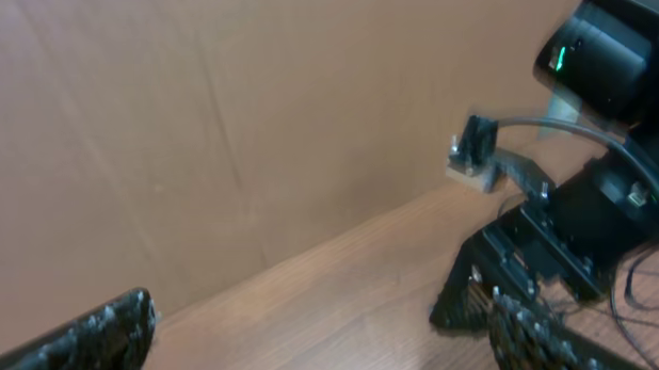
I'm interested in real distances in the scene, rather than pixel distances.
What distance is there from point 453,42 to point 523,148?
14.95 inches

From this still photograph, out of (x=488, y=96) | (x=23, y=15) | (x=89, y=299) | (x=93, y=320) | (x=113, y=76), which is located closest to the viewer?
(x=93, y=320)

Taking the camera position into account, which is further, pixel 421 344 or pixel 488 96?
pixel 488 96

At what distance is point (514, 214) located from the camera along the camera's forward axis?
210 mm

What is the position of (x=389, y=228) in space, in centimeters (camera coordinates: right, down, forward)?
(11.0, 8.0, 63.4)

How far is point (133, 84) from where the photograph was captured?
359 millimetres

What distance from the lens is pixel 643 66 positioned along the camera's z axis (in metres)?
0.184

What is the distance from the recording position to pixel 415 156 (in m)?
0.628

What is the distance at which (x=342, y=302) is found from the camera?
52.7 centimetres

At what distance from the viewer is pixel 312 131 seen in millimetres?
496

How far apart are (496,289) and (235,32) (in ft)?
1.159

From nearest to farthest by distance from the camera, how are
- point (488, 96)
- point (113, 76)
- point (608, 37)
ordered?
1. point (608, 37)
2. point (113, 76)
3. point (488, 96)

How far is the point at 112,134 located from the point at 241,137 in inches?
5.65

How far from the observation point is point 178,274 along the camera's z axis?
1.681 ft

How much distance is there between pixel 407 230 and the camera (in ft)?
2.052

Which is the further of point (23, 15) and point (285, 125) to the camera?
point (285, 125)

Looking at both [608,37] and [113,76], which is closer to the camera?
[608,37]

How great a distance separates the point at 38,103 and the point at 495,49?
0.633 m

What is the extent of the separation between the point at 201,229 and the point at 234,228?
4.8cm

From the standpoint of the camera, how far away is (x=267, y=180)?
50.2 centimetres

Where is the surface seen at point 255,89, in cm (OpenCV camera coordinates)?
(-9.1, -11.7, 42.4)

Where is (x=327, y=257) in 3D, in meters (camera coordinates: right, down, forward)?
(-0.003, 0.125, 0.597)

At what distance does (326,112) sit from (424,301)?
1.027ft
